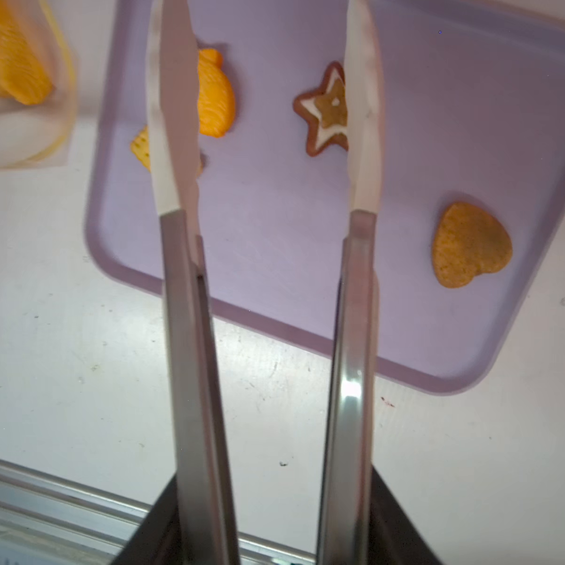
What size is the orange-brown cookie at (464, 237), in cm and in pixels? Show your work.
Actual size ≈ 4.8 cm
Opposite edges: (451, 205), (479, 273)
Size in the image = sqrt((479 - 451)^2 + (273 - 205)^2) = 74 px
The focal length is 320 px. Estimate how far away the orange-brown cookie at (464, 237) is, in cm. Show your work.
Depth = focal length * actual size / size in the image = 320 * 4.8 / 74 = 20.8 cm
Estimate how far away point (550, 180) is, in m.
0.211
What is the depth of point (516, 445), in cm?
24.6
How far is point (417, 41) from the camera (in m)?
0.206
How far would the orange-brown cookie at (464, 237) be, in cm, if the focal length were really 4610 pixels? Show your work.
Depth = focal length * actual size / size in the image = 4610 * 4.8 / 74 = 299.0 cm
